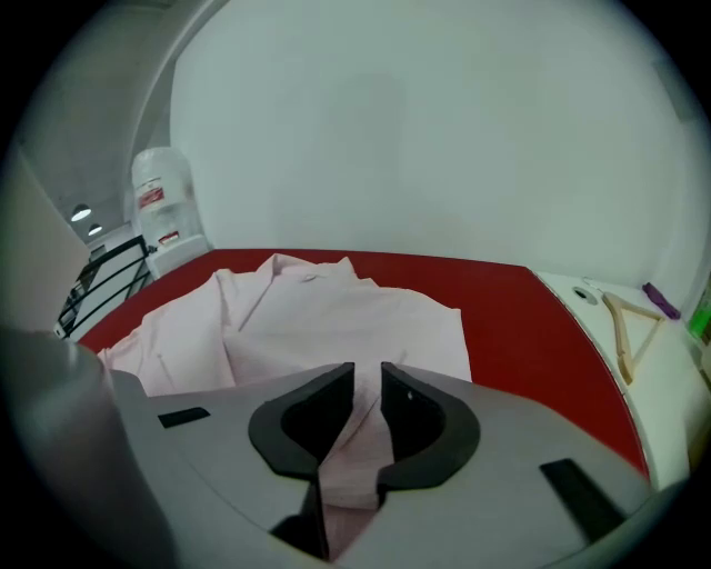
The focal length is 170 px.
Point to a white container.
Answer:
[160, 201]

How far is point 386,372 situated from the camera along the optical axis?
0.311 ft

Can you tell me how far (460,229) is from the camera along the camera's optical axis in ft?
1.07

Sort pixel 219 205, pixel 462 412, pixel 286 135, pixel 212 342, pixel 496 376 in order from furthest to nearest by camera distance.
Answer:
pixel 219 205, pixel 286 135, pixel 212 342, pixel 496 376, pixel 462 412

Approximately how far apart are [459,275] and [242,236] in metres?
0.71

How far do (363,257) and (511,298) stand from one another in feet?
1.00

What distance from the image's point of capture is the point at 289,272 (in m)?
0.33

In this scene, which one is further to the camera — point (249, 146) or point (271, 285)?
point (249, 146)

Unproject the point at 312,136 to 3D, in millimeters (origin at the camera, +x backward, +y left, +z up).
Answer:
(-323, 121, 360)

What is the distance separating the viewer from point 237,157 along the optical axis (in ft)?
1.32

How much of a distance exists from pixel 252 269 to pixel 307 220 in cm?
19.6

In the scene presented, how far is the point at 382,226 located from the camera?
38.3 cm

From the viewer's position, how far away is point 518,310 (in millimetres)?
189

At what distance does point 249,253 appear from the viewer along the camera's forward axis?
1.648 ft

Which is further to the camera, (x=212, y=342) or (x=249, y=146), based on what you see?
(x=249, y=146)

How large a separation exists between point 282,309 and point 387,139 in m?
0.39

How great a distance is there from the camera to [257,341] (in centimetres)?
16.8

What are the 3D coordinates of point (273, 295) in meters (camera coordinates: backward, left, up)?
(-0.265, 0.150, -0.020)
